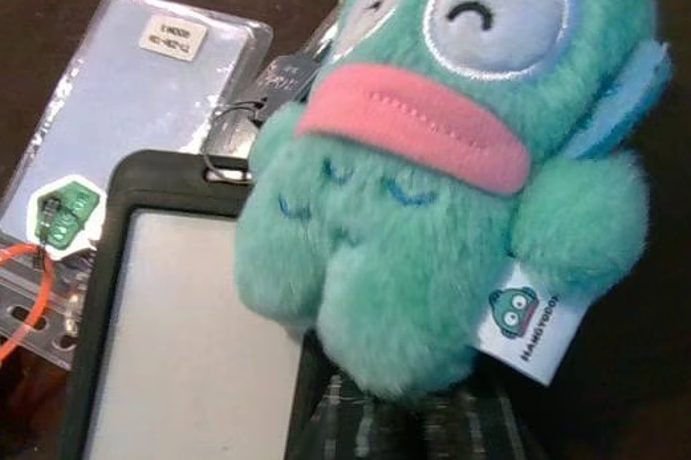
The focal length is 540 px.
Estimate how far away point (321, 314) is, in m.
0.085
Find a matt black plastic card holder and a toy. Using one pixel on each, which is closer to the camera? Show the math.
Matt black plastic card holder: at (185, 398), depth ≈ 10.8 cm
Toy: at (434, 184), depth ≈ 7.9 cm
Comparison: 7.9 < 10.8
Closer to the camera: toy
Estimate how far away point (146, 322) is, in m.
0.111
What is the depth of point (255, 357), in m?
0.106
